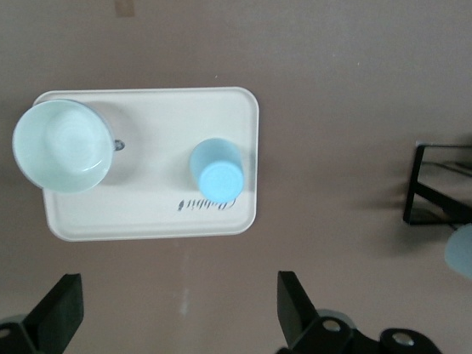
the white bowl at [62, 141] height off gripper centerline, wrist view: up 5.4 cm
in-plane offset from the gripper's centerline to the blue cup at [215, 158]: right 2.6 cm and up 3.5 cm
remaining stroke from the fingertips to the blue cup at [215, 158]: 24.2 cm
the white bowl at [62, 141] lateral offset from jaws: left 17.5 cm
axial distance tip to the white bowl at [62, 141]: 27.5 cm
